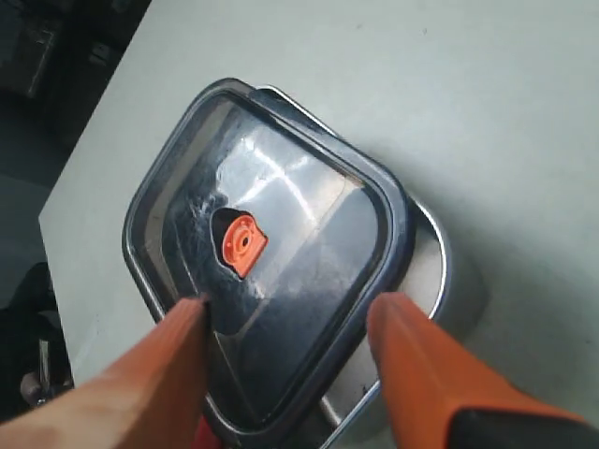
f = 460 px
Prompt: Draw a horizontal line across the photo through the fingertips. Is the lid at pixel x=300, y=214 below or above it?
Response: The lid at pixel x=300, y=214 appears above the fingertips in the photo.

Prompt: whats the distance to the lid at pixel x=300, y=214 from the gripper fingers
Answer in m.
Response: 0.122 m away.

